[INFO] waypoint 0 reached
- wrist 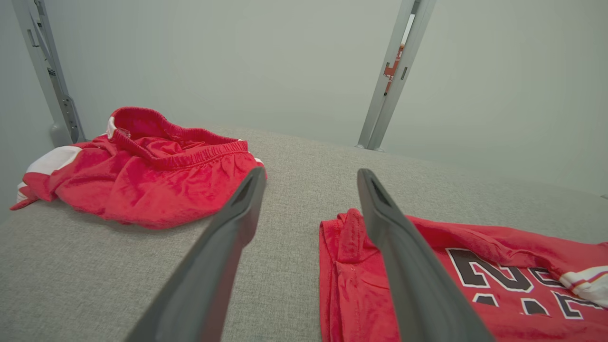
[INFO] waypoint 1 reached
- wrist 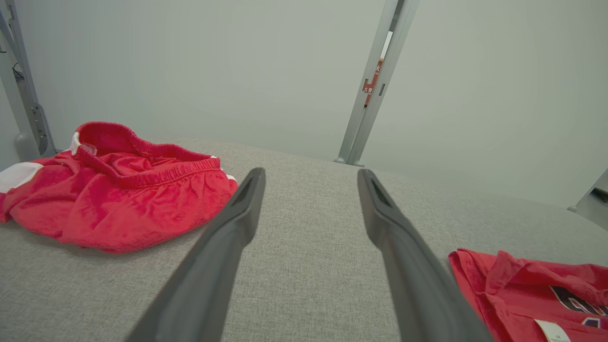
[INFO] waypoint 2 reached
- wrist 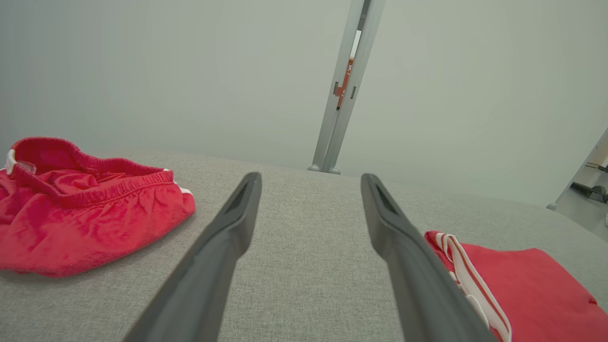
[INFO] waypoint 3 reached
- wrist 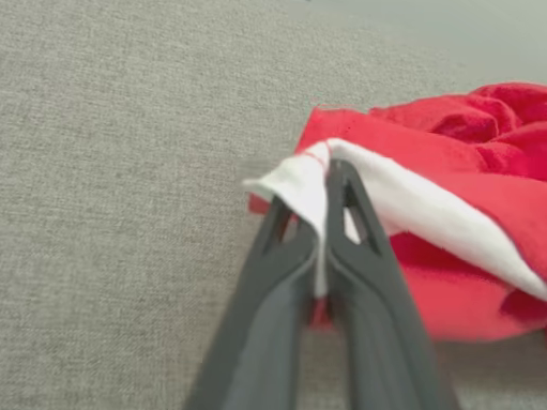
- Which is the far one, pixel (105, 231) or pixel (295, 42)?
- Pixel (295, 42)
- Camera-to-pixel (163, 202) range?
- Approx. 0.204 m
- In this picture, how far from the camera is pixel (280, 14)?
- Approx. 0.345 m
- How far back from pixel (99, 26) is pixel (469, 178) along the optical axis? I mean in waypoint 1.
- Approx. 0.215 m
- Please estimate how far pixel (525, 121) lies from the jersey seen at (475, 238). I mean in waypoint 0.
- Approx. 0.706 m
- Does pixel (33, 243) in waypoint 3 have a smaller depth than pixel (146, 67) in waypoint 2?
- Yes
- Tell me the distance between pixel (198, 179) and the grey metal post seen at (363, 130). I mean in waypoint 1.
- Approx. 0.579 m
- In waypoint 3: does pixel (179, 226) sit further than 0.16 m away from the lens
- Yes
